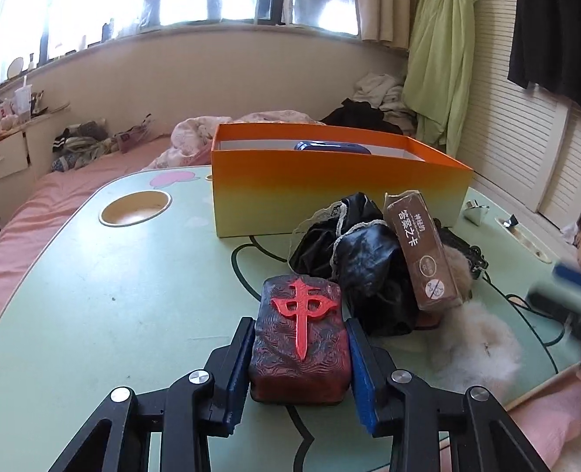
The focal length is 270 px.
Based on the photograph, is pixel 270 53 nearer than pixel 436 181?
No

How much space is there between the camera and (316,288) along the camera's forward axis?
0.371 feet

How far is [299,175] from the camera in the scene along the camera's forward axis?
18.2cm

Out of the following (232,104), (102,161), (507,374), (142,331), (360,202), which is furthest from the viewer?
(232,104)

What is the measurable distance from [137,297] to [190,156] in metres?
0.508

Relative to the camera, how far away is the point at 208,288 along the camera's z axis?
0.155 metres

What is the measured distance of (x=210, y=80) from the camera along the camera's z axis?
111.0 cm

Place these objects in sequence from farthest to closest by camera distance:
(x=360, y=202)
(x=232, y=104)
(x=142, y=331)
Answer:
1. (x=232, y=104)
2. (x=360, y=202)
3. (x=142, y=331)

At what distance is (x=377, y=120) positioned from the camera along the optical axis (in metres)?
1.135

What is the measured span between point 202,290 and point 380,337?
0.345ft

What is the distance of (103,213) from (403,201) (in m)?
0.270

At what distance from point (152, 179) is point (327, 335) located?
11.94 inches

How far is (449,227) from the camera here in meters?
0.253

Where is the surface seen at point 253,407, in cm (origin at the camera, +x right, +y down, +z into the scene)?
(-1.6, 7.1, 9.5)

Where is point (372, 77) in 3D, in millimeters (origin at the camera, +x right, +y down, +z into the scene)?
(431, -861, 1214)

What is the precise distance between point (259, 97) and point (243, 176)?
1.233 m

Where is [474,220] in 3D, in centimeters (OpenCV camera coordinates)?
(22.1, -2.4, 26.8)

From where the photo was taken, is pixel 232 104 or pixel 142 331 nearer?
pixel 142 331

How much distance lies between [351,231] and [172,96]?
1.330m

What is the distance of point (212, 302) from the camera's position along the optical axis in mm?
145

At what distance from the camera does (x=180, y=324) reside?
0.129 metres

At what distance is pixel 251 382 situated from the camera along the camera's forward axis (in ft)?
0.276

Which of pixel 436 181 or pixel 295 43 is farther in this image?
pixel 295 43
